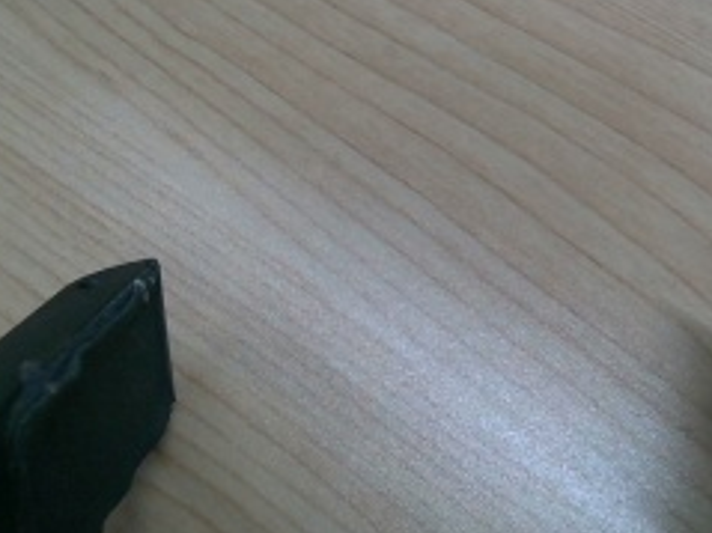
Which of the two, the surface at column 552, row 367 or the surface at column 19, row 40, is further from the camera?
surface at column 19, row 40

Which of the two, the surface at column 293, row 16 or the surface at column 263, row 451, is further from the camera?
surface at column 293, row 16

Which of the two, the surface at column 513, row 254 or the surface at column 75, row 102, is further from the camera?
surface at column 75, row 102

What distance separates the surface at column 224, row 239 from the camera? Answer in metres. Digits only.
0.115

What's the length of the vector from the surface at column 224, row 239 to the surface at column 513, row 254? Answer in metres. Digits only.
0.050

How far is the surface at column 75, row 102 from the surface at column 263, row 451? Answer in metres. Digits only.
0.080

